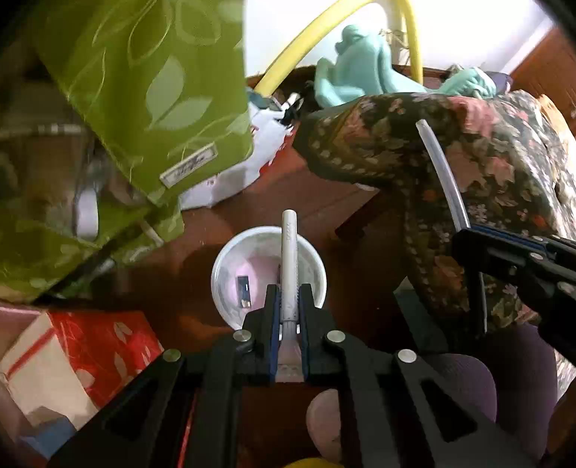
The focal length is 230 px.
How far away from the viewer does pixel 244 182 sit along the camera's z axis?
570mm

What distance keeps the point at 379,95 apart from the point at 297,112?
534 millimetres

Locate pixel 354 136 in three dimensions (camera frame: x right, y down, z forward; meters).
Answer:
(0.080, -0.117, 0.249)

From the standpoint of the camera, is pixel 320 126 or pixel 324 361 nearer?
pixel 324 361

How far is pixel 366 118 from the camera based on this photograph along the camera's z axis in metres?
0.227

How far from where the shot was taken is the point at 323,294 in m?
0.362

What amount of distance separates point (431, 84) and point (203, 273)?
1.528m

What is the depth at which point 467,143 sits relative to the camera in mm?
168

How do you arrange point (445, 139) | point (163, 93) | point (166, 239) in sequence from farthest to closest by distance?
point (166, 239), point (445, 139), point (163, 93)

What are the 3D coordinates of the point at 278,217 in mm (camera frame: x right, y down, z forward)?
(-24, -42, 595)

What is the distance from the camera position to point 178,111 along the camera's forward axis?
0.136 m

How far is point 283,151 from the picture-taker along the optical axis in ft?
2.122

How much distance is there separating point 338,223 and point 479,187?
44.1 cm

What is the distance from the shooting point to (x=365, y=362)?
0.063 m

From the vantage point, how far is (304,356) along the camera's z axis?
7.3cm

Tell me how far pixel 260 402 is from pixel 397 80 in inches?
38.99

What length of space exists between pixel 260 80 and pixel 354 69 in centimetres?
31.5

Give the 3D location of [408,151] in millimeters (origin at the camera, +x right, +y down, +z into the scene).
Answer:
(146, -101, 238)

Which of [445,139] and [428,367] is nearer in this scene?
[428,367]

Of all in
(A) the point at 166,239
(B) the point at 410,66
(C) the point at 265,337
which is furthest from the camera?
(B) the point at 410,66

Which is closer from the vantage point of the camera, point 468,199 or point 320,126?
point 468,199

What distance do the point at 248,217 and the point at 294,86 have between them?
52.4 centimetres

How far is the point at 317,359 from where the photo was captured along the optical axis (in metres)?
0.070
